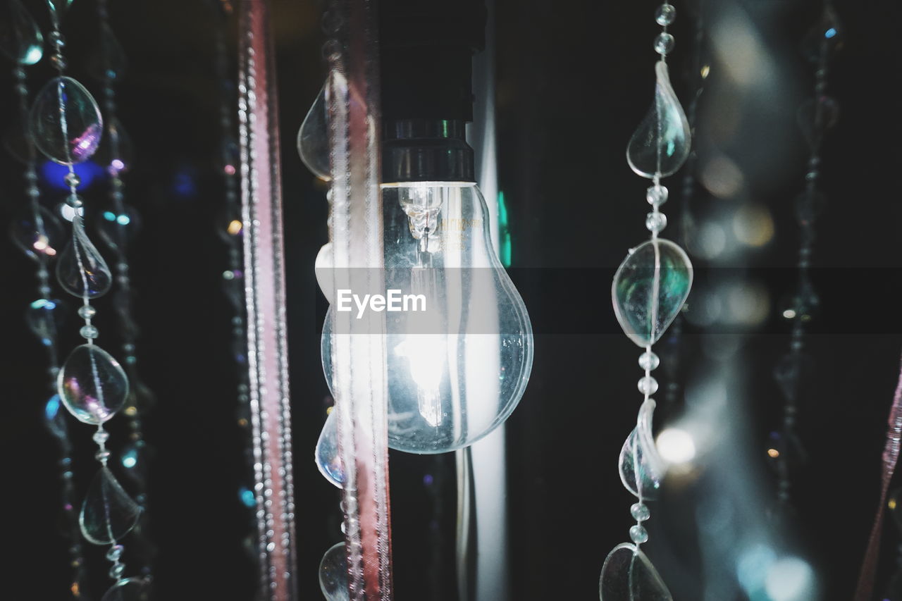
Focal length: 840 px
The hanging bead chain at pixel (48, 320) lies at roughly 27 cm from the camera.
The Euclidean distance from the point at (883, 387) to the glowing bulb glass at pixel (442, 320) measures 14 cm.
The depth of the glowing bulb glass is 25 cm.
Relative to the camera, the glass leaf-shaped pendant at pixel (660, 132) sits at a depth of 23 cm.
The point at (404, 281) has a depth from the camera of 24 cm.
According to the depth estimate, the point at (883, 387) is 26 cm from the camera.
